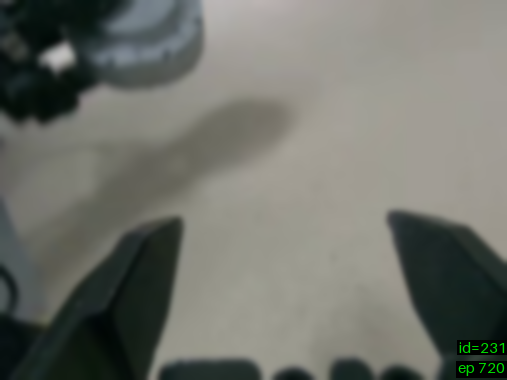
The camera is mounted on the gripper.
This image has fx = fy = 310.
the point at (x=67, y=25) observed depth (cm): 18
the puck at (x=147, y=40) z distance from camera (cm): 19
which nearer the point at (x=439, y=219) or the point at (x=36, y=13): point at (x=439, y=219)
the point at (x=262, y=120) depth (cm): 29
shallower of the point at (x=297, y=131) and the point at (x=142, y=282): point at (x=142, y=282)
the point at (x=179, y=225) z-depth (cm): 10
